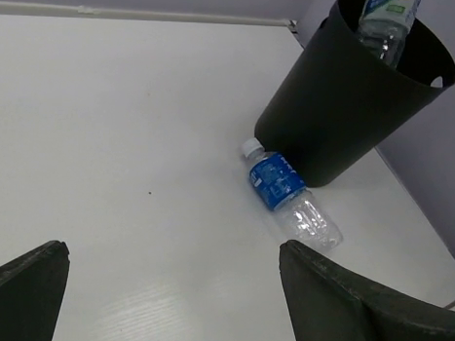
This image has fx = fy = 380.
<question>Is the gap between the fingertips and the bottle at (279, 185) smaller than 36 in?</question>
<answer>yes</answer>
